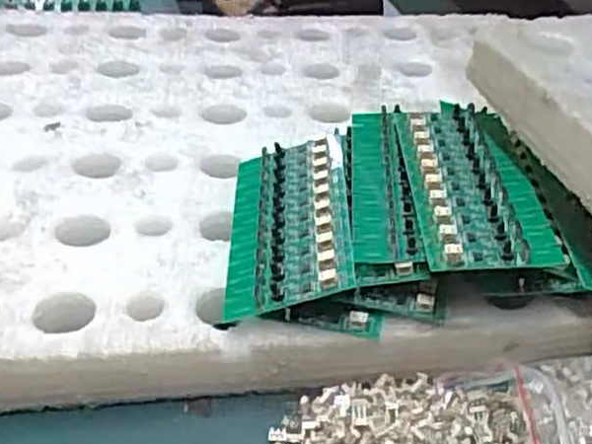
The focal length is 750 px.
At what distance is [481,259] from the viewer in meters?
0.33

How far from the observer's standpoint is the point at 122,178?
44.9cm

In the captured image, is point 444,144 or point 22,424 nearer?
point 22,424

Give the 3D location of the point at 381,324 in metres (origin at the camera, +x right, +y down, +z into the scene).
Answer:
(0.040, 0.048, 0.352)

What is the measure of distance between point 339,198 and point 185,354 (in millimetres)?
108

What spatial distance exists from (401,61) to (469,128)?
179 mm

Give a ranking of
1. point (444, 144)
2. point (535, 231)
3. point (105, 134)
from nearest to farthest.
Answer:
point (535, 231) < point (444, 144) < point (105, 134)

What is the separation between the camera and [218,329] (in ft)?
1.16

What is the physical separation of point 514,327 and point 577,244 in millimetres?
57

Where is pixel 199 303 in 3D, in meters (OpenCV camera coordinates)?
(-0.044, 0.039, 0.365)

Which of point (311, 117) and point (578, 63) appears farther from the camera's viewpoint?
point (311, 117)

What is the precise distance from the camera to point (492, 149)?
0.40 meters

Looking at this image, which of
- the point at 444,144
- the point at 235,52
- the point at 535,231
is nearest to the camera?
the point at 535,231

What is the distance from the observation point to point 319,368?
354 mm

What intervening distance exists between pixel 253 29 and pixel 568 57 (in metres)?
0.30

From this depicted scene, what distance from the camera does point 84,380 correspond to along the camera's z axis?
34.6cm

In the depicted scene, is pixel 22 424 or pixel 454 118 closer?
pixel 22 424

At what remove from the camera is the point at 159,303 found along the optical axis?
1.197ft

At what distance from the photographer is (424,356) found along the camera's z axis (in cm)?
35.4

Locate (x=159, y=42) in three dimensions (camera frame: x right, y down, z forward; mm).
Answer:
(-101, -135, 595)

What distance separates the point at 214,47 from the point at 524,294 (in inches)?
13.43

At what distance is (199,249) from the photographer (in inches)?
15.56

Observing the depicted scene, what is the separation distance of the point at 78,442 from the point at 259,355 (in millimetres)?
85
